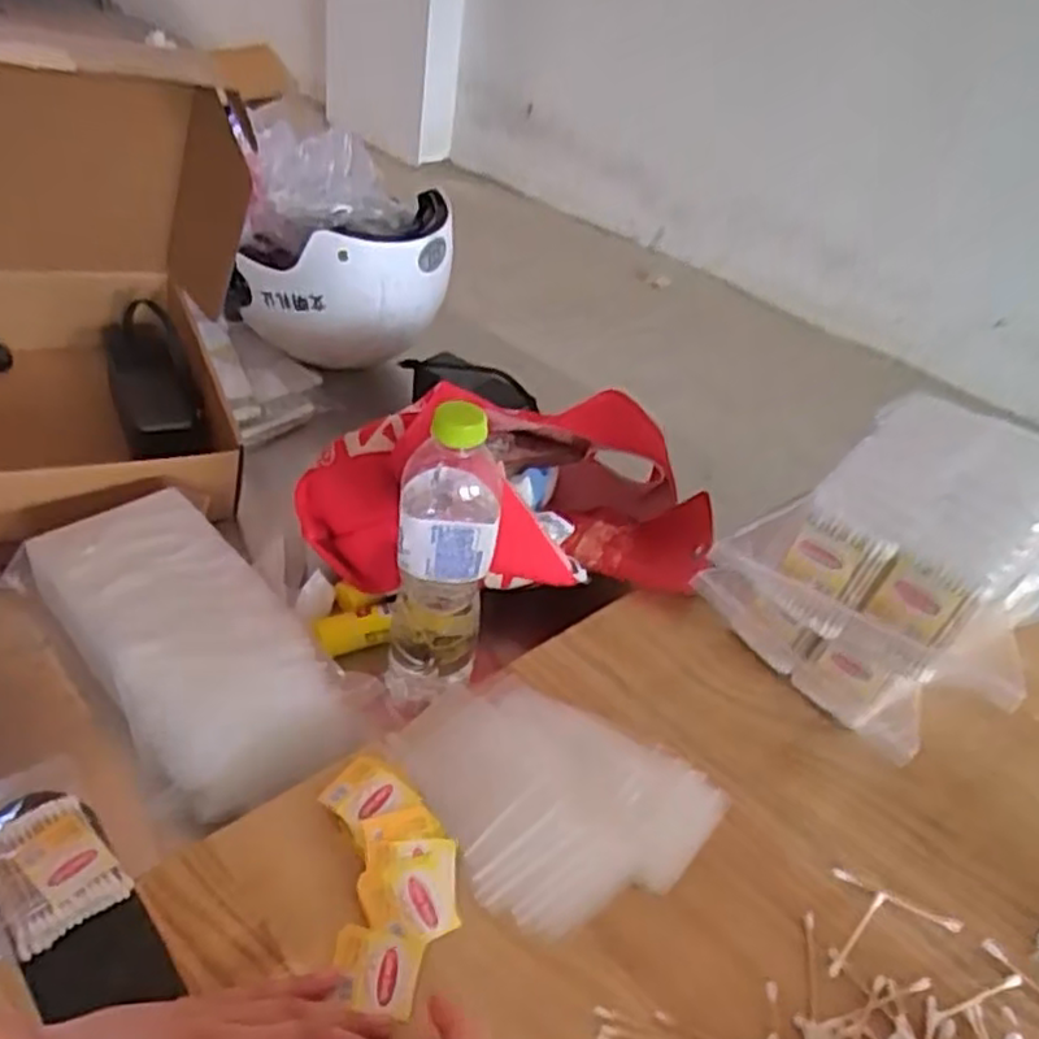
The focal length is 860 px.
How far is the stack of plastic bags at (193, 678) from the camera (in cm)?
59.7
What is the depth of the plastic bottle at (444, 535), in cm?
58.9
